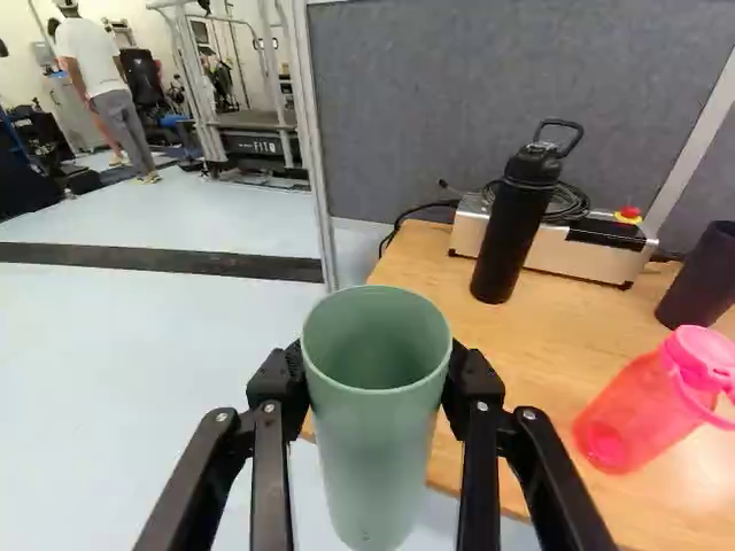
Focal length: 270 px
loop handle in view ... Yes
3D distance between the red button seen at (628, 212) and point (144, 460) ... 150 cm
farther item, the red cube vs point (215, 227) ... Red cube not found
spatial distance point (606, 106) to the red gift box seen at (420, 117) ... No red gift box visible
